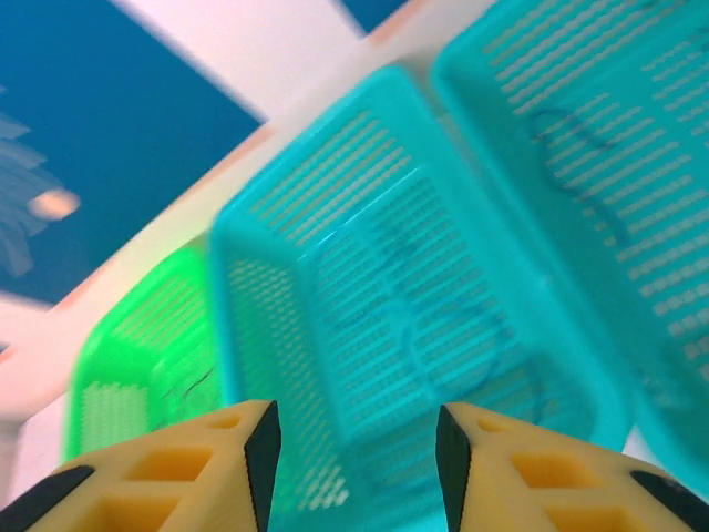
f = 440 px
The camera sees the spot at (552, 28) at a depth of 35 cm.
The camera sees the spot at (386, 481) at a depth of 36 cm.
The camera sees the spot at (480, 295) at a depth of 36 cm.
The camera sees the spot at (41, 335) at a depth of 63 cm.
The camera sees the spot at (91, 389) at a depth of 54 cm.
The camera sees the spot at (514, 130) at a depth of 40 cm.
